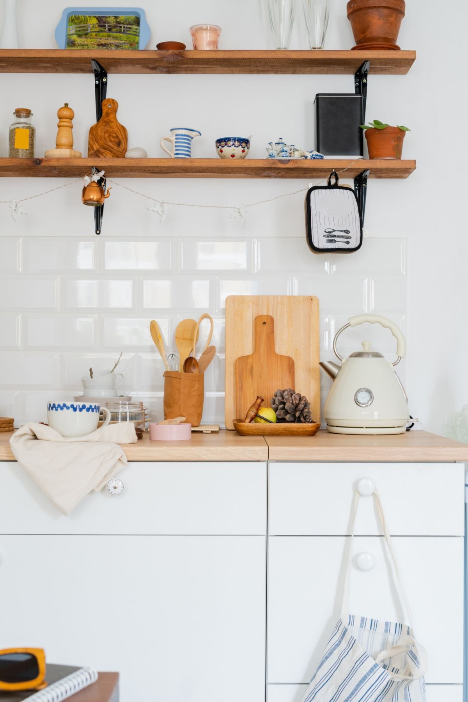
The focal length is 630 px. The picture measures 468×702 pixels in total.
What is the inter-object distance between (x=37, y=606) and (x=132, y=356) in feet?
2.67

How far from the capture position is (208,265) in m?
2.04

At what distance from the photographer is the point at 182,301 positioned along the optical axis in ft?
6.66

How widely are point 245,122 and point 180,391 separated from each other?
0.91 m

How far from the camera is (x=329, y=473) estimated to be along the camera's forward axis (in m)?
1.46

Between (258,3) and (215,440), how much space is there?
1420 millimetres

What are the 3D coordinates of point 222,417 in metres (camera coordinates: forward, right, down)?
(2.01, -0.04, 0.21)

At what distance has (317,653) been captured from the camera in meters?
1.43

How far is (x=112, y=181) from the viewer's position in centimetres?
204

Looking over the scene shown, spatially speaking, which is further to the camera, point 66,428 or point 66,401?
point 66,401

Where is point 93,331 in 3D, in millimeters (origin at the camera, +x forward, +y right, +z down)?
(2029, -448, -62)

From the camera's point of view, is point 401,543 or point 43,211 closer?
point 401,543

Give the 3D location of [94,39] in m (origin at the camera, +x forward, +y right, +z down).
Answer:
(1.98, -0.43, -0.97)

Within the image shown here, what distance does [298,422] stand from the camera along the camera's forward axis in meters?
1.74

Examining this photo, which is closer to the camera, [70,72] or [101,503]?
[101,503]

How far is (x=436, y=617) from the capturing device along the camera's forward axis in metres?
1.44

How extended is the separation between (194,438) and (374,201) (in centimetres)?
98

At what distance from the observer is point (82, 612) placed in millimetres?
1443

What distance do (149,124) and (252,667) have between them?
5.27ft

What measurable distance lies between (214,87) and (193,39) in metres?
0.16

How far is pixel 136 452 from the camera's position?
1456 millimetres
